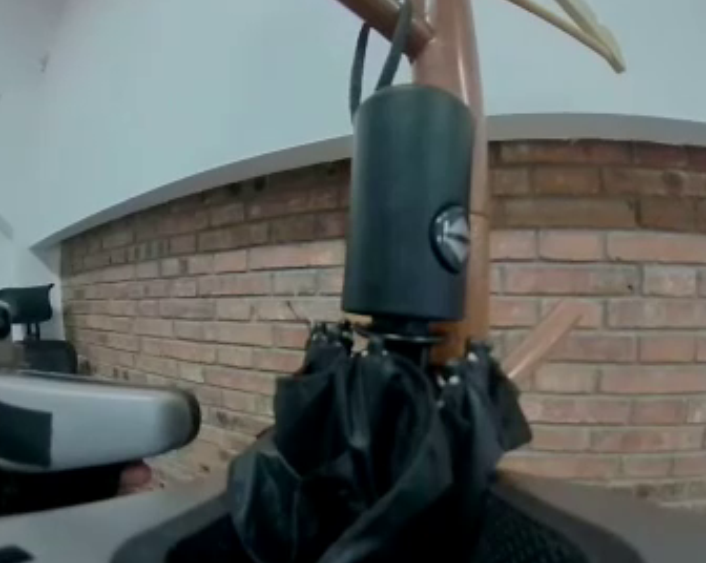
<question>In terms of distance from the camera, does point (435, 55) exceed the umbrella at (372, 471)? Answer yes or no.</question>
<answer>yes</answer>
<question>quick q: point (452, 146) farther from cam than point (547, 87)? Answer yes or no.</question>
<answer>no</answer>
<question>At what distance from the camera does point (362, 377) appear (cm)?</question>
<answer>roughly 7.9 centimetres</answer>
<question>From this vantage point, how far off is point (263, 374) (cm)?</question>
<answer>roughly 71.7 centimetres</answer>
<question>How far back from the lens is point (97, 404) (cm)?</question>
<answer>roughly 9.4 centimetres</answer>
<question>Point (270, 211) — depth (cm)?</question>
<answer>roughly 70.3 centimetres</answer>
<question>Quick check: how far is the umbrella at (372, 471) from point (97, 404) (cm)?</question>
<answer>roughly 10.1 centimetres</answer>
